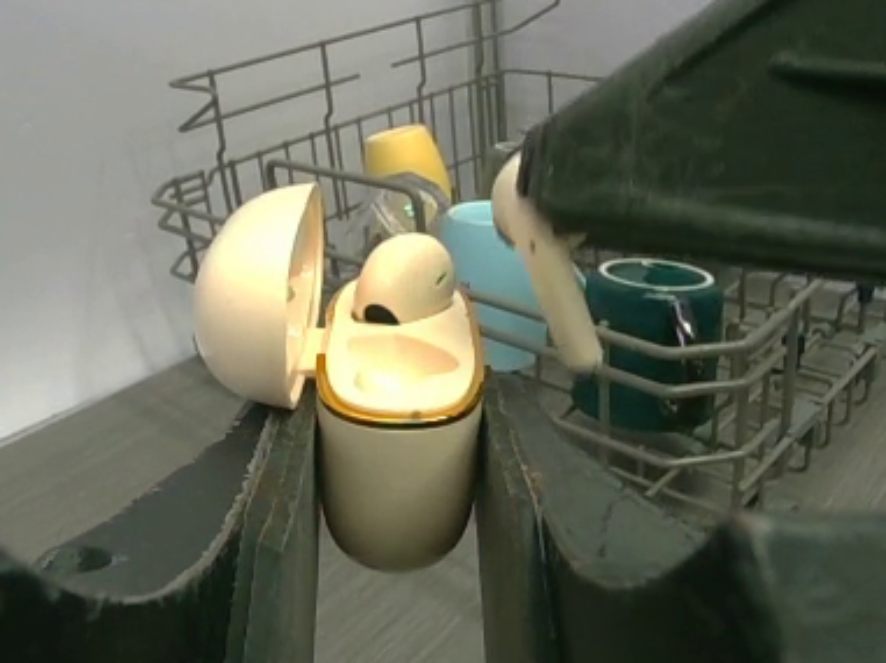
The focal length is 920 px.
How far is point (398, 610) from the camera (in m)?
0.485
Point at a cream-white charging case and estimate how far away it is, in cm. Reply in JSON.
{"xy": [401, 387], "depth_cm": 11.7}
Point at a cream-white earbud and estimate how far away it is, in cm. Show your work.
Position in the image: (405, 284)
Endpoints: (359, 279), (454, 279)
Size in the image = 454 - 359 = 95 px
Actual size ≈ 1.5 cm
Distance from the camera = focal length * actual size / size in the image = 920 * 1.5 / 95 = 14.5 cm
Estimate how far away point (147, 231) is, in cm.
77.6
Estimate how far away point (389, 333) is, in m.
0.129
